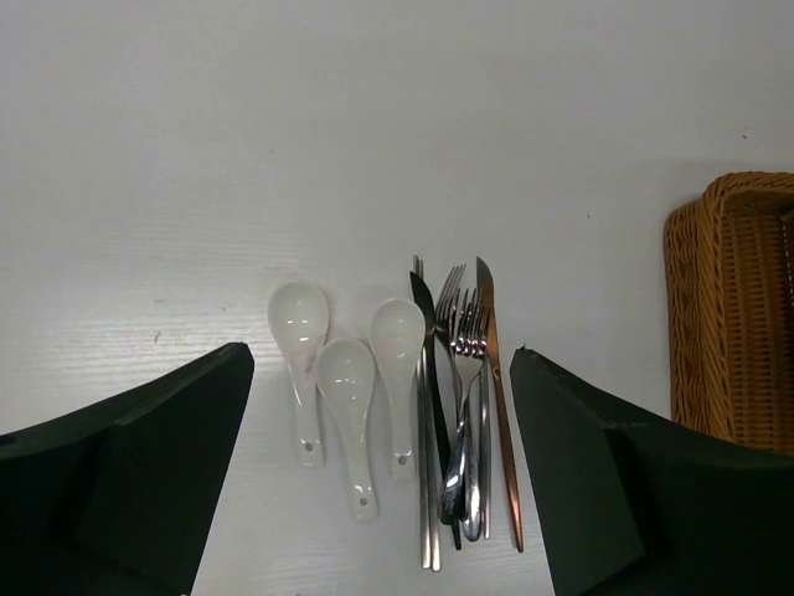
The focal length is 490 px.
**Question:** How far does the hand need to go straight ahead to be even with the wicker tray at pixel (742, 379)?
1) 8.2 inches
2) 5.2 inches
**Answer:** 2

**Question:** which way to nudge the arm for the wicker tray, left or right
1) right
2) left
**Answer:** 1

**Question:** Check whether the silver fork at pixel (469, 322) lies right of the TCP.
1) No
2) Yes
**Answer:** 2

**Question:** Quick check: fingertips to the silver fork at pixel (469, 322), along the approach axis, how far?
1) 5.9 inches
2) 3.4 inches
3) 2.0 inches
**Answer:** 1

